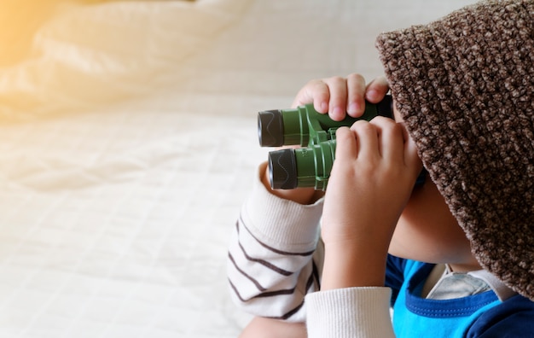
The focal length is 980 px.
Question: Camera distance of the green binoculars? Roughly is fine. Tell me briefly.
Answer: About 0.79 metres.

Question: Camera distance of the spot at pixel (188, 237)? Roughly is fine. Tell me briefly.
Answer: About 1.11 metres.

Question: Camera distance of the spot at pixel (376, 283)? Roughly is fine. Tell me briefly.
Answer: About 0.76 metres.

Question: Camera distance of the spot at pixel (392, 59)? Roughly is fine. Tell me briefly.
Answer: About 0.73 metres.

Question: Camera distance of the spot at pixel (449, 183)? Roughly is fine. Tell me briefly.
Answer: About 0.70 metres.

